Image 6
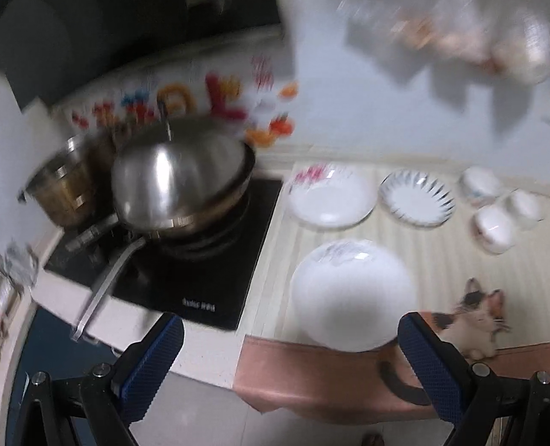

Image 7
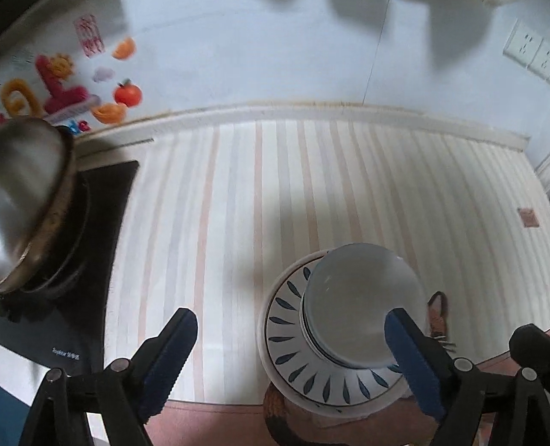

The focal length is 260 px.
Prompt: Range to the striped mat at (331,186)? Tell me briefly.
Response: 40.4 centimetres, roughly.

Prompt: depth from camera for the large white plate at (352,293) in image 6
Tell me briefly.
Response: Roughly 42.6 centimetres from the viewpoint.

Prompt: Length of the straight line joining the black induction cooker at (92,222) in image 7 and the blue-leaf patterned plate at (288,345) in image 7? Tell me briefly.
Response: I'd say 38.7 centimetres.

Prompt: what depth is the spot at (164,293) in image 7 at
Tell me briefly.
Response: It's roughly 32.8 centimetres from the lens.

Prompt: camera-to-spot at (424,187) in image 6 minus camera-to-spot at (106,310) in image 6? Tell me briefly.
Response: 12.8 centimetres more distance.

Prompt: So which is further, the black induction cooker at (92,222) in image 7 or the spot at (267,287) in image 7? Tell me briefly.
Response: I think the black induction cooker at (92,222) in image 7.

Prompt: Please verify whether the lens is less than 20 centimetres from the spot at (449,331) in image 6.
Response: no

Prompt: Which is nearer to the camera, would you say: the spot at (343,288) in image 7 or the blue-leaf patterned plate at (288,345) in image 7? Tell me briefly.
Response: I'd say the spot at (343,288) in image 7.

